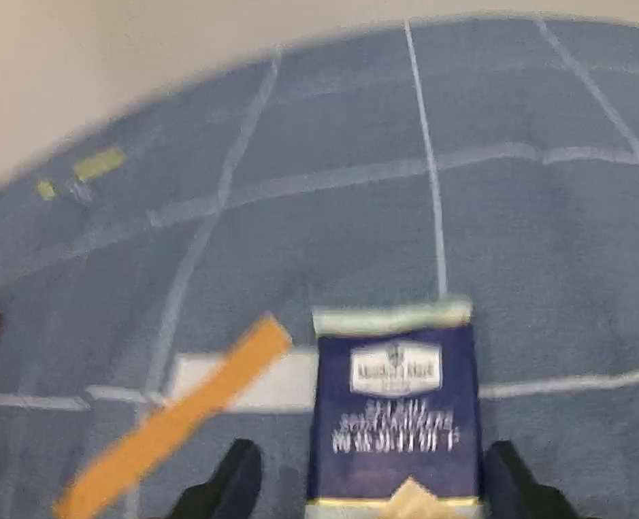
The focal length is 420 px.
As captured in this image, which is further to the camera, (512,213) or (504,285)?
(512,213)

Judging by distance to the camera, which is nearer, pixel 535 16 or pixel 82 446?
pixel 82 446

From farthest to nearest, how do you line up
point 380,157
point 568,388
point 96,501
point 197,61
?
1. point 197,61
2. point 380,157
3. point 96,501
4. point 568,388

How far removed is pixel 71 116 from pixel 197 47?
0.211 metres

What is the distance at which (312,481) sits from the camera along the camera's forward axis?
0.348 feet

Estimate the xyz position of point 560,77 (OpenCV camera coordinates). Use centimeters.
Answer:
(16.4, -14.0, 24.4)

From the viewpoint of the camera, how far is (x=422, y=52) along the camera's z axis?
1.020ft

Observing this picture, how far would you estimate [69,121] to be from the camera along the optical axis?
0.478m

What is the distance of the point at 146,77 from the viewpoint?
43.4 cm

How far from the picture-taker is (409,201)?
0.648 ft

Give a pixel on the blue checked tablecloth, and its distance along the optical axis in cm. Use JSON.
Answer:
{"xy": [618, 272], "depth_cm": 13.8}

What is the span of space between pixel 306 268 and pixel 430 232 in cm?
5.7

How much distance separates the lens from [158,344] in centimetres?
19.1

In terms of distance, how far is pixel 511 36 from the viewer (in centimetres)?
30.3

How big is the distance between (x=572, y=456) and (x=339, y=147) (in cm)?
20.3

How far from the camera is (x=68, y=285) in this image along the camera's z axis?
25.8 cm

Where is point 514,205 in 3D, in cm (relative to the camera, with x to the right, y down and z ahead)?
(8.8, -2.7, 17.7)

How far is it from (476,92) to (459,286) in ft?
0.531
